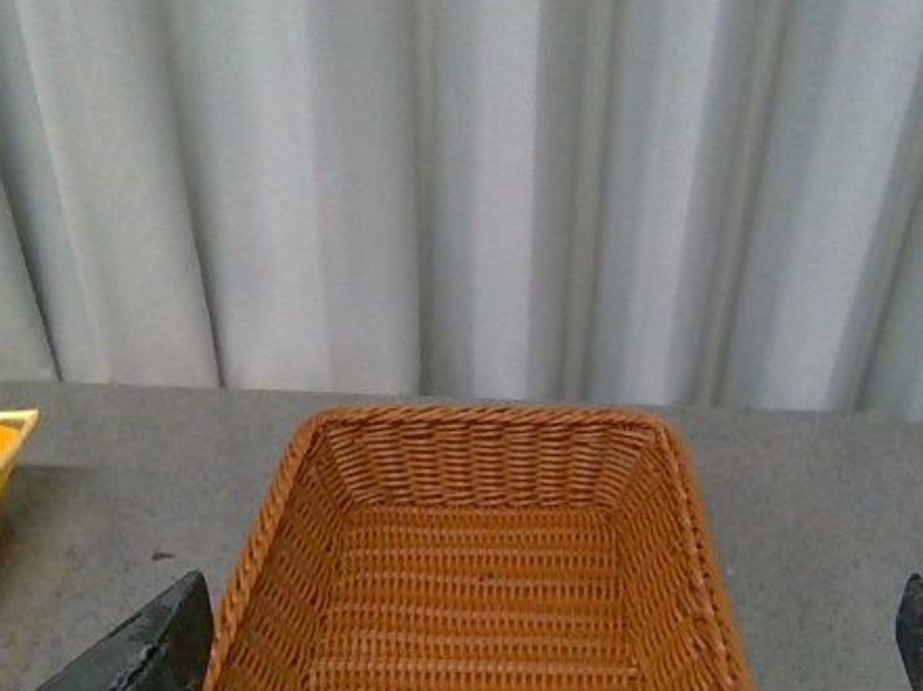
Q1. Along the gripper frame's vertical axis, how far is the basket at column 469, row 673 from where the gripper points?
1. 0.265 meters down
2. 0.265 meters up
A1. 1

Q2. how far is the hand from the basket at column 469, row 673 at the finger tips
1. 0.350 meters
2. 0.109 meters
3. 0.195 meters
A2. 1

